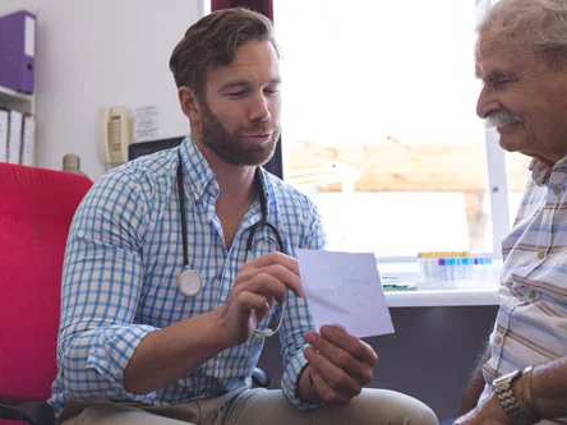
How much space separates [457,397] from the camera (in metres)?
2.16

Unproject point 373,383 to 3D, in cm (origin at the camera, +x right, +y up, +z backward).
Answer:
(32, -61, -225)

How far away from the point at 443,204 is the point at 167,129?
3.62 ft

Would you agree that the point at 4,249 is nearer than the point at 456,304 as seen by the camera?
Yes

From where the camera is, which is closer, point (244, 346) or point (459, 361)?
point (244, 346)

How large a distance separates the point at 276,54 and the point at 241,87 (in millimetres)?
126

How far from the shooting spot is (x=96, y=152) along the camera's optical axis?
261cm

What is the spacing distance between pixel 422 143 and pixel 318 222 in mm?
1101

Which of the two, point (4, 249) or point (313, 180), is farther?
point (313, 180)

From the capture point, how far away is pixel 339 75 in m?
2.46

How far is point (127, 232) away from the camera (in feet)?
3.67

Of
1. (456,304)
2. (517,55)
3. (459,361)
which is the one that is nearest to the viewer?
(517,55)

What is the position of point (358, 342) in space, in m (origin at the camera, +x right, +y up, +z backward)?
(0.13, -0.22, -1.07)

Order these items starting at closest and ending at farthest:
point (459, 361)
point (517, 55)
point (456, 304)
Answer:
point (517, 55)
point (456, 304)
point (459, 361)

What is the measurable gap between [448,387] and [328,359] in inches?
48.9

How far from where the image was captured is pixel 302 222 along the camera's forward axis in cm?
138

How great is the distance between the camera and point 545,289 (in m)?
1.08

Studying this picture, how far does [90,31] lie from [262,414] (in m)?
2.05

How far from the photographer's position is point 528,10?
3.60ft

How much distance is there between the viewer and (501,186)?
7.27 ft

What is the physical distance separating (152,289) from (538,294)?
69 cm

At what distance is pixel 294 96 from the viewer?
2.53 meters

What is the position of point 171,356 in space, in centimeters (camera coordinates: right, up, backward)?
(-17, -23, -97)
